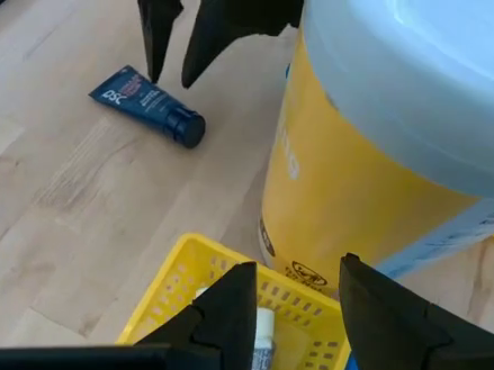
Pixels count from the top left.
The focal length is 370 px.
Vertically in the image, from the dark blue tube to the yellow basket at 310,335: up or down?
Answer: down
what side of the yellow basket at 310,335 is the gripper on, horizontally speaking, in this image?
Answer: left
If we drive the gripper forward 0.21 m, do the fingertips go past the point where they'd be even with the white cap at 265,314?
Answer: yes
Seen in this image, does the dark blue tube lie right or left of the gripper?
Answer: left
in the photo, does the dark blue tube have to go down or up to get to the white cap at 265,314?
Answer: down
To place the dark blue tube at the white cap at 265,314, which direction across the image would it travel, left or right?
Answer: right
would the gripper's fingertips end up short of the yellow basket at 310,335 after going 0.2 m forward?
Answer: no
